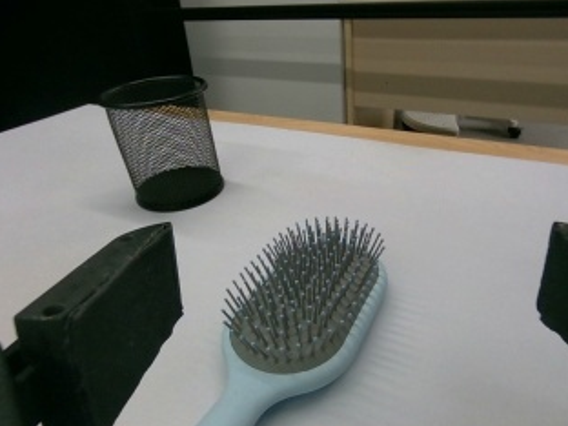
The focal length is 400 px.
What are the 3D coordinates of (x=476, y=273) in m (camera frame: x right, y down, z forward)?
(0.126, 0.040, 0.248)

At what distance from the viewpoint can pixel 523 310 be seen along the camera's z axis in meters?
0.217

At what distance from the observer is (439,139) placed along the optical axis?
19.07 inches

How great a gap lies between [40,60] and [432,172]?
1.231 m

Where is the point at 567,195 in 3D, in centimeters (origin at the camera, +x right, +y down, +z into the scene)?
(24.2, -1.5, 31.5)

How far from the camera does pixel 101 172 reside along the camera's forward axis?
45.7cm

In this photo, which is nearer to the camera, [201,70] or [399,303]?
[399,303]

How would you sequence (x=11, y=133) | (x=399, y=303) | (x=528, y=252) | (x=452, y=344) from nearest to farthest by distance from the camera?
(x=452, y=344), (x=399, y=303), (x=528, y=252), (x=11, y=133)

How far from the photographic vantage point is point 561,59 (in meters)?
1.118

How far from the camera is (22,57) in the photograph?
115.1 cm

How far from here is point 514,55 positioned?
118.4cm

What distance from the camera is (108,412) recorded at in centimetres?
6.9

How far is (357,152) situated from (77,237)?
0.283 meters

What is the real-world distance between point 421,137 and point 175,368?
0.409 meters

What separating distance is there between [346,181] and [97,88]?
1.251 meters

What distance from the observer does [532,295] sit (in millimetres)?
226

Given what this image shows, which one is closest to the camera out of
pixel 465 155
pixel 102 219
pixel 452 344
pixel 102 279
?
pixel 102 279

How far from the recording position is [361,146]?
45.1 cm

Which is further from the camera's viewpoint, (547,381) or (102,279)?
(547,381)

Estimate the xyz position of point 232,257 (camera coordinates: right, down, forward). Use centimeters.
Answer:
(-3.7, 3.3, 29.5)

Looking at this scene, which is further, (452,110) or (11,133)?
(452,110)

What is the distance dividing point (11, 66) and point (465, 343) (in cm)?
132.2

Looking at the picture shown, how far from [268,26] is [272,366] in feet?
5.206
